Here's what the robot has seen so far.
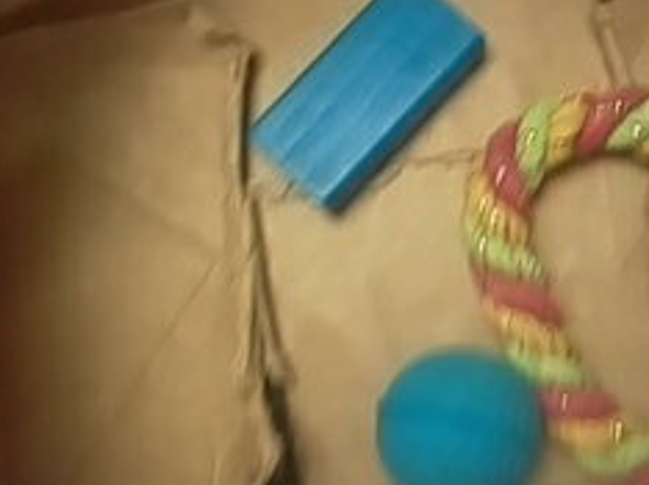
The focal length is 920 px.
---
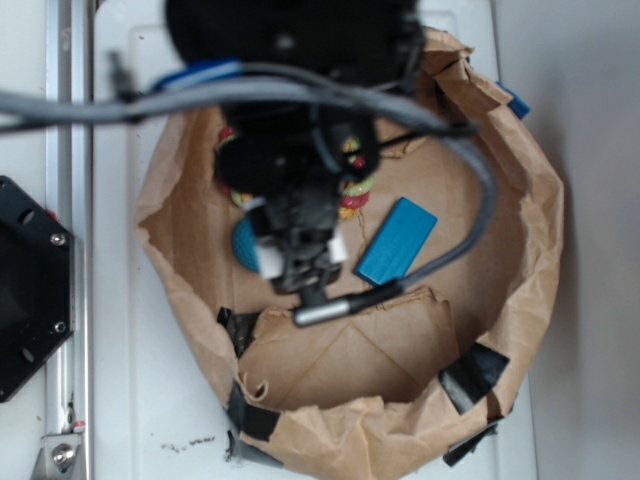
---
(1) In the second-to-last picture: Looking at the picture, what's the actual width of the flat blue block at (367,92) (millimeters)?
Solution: 32
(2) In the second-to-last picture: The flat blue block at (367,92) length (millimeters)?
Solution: 62
